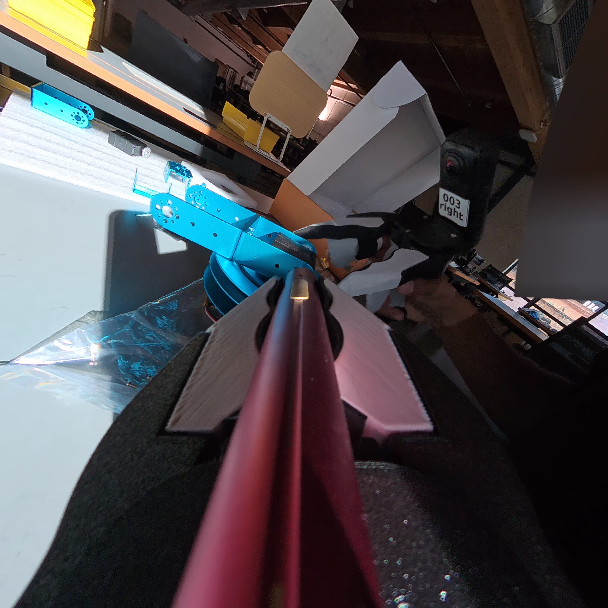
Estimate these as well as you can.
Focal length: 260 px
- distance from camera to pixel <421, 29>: 4.10m
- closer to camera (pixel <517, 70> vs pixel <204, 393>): pixel <204, 393>
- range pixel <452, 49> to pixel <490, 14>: 2.14m
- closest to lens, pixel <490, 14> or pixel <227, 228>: pixel <227, 228>
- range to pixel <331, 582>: 0.04m
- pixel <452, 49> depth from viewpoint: 4.17m
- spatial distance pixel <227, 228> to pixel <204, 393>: 0.14m
